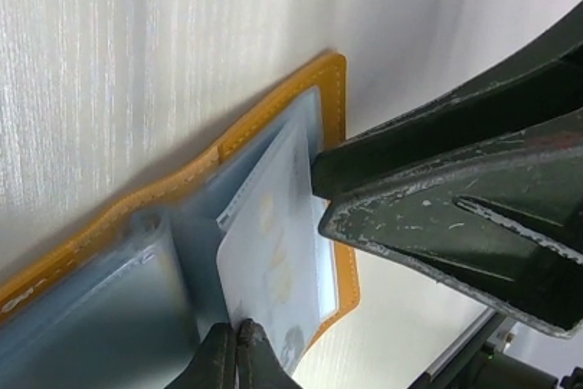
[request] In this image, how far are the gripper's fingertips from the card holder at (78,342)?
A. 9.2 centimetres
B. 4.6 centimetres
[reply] B.
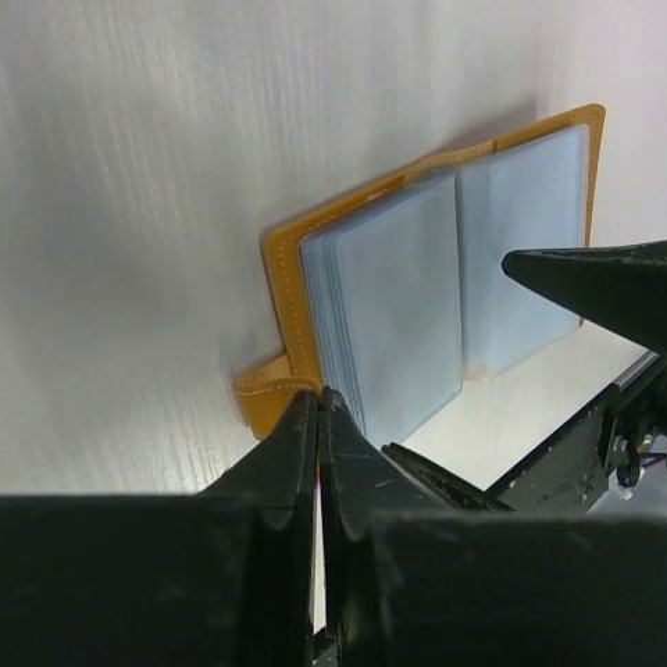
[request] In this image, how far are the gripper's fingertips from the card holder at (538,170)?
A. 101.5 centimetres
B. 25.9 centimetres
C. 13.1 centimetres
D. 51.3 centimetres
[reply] C.
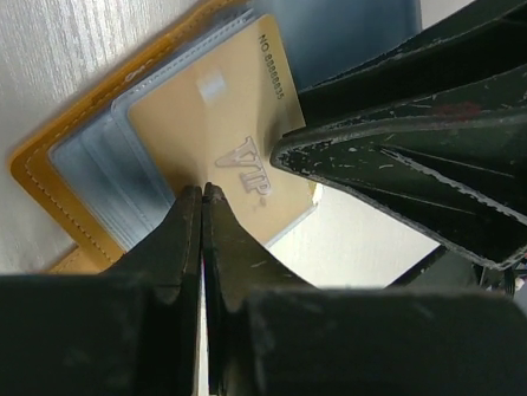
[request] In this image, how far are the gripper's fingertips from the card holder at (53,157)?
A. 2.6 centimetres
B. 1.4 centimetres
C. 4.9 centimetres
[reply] C.
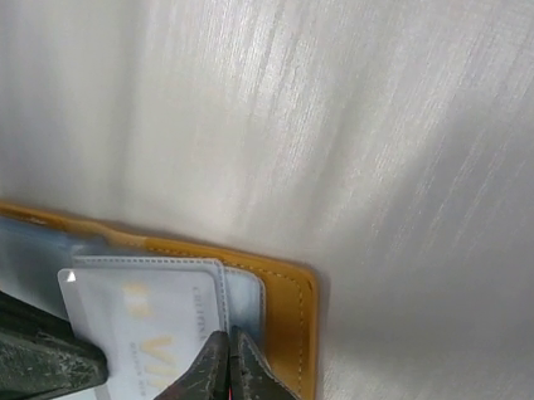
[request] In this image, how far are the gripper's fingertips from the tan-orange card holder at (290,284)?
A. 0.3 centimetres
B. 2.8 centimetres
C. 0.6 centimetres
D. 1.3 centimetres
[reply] B.
